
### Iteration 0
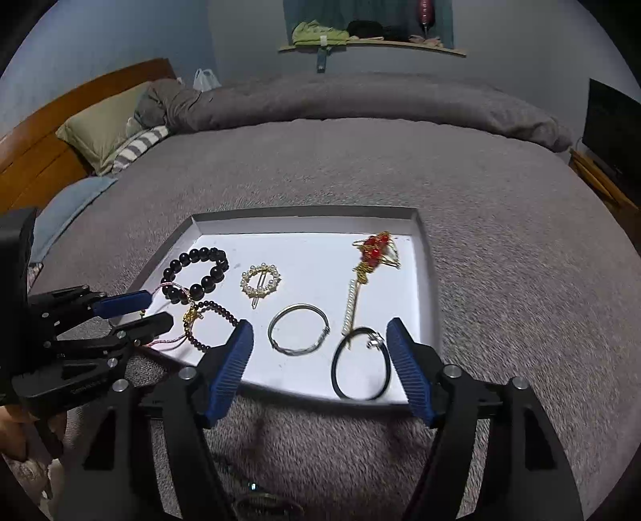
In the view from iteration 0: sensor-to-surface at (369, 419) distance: 0.13 m

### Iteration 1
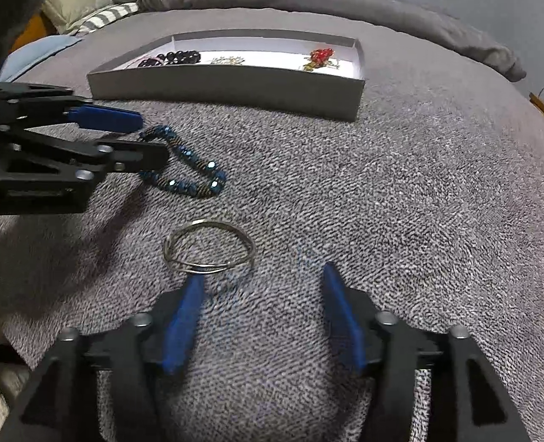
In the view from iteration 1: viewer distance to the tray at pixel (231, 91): 0.19 m

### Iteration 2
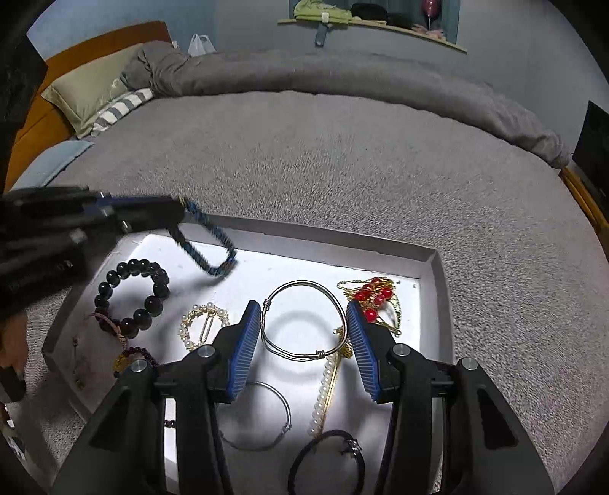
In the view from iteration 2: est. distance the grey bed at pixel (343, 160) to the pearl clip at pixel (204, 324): 0.25 m

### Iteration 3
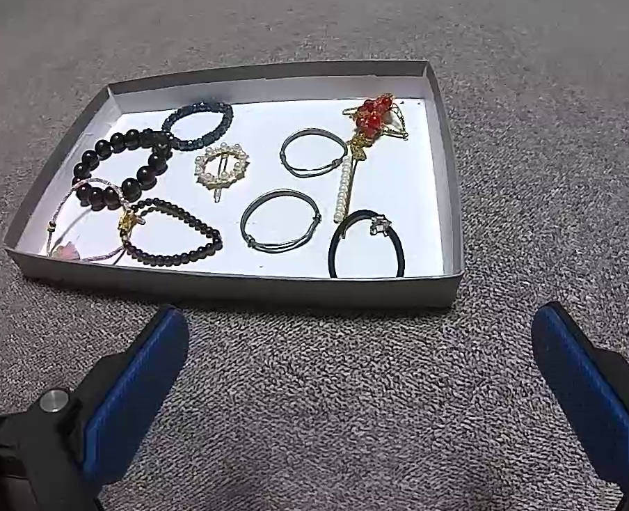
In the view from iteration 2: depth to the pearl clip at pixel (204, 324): 0.16 m
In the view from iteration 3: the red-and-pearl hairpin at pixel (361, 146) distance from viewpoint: 0.29 m
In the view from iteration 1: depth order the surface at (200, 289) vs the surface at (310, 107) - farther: The surface at (310, 107)
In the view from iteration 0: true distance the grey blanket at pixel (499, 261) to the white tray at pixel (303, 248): 0.22 m
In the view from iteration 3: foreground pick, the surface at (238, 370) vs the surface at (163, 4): The surface at (238, 370)
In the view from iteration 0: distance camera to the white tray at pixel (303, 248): 0.27 m
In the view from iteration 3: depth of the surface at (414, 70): 0.30 m
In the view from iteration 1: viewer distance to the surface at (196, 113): 0.18 m
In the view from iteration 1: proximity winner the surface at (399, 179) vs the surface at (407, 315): The surface at (407, 315)
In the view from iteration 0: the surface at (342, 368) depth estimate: 0.17 m
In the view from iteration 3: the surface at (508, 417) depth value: 0.19 m
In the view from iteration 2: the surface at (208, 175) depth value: 0.29 m
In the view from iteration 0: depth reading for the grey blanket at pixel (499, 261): 0.21 m
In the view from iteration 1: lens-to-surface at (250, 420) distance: 0.09 m
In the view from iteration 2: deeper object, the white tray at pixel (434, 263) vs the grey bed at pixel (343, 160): The grey bed
